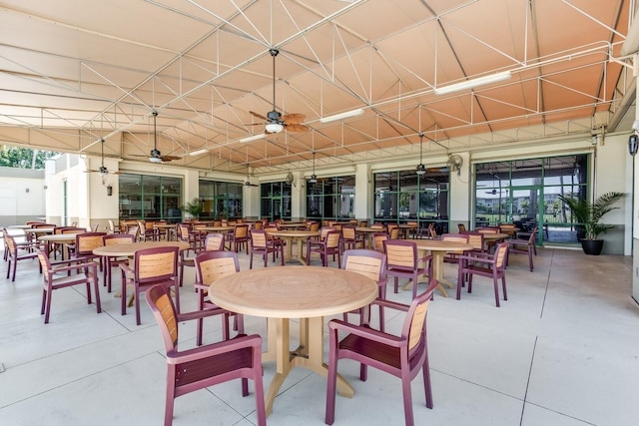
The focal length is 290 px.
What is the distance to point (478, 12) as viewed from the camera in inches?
202

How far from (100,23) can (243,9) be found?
2.50 meters

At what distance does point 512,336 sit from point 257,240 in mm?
4814

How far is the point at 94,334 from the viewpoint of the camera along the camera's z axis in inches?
121

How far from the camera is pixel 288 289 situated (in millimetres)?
2018

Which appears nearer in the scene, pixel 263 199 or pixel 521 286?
pixel 521 286

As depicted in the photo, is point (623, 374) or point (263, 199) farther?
point (263, 199)

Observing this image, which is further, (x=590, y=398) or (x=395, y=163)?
(x=395, y=163)

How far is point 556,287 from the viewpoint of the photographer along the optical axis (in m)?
4.95

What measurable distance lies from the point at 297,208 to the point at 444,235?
1184cm

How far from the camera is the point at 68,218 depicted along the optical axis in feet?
47.6

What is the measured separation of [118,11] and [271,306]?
576 cm

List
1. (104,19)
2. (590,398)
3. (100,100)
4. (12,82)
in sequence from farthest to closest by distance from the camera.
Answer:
(100,100) → (12,82) → (104,19) → (590,398)

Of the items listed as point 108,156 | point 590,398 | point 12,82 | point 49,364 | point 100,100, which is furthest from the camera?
point 108,156

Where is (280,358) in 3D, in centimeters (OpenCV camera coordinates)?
(-29, 107, 216)

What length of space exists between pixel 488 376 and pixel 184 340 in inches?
108

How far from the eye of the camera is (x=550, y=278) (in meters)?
5.61

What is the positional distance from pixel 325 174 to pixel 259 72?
8843 millimetres

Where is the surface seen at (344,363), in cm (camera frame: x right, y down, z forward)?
(21, 127, 247)

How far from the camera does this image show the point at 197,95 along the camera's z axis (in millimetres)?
8609

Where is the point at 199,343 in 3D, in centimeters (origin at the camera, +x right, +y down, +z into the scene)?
(-116, 126, 281)

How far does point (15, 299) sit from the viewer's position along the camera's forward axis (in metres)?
4.19

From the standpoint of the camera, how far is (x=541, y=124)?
32.3 feet
